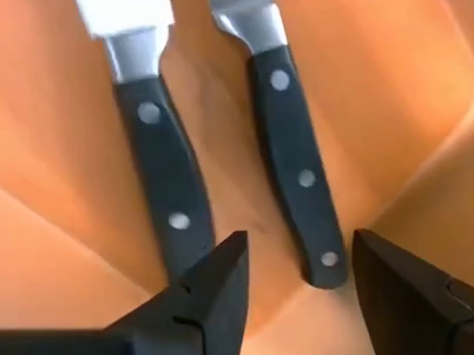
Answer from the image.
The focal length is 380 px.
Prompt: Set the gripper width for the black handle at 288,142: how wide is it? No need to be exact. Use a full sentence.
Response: The black handle at 288,142 has a width of 20 mm.

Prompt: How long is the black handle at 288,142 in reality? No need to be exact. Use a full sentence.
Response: The estimated length of the black handle at 288,142 is 97 mm.

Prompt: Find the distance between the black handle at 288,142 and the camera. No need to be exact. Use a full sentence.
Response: Relative to the camera, the black handle at 288,142 sits at a depth of 137 mm.

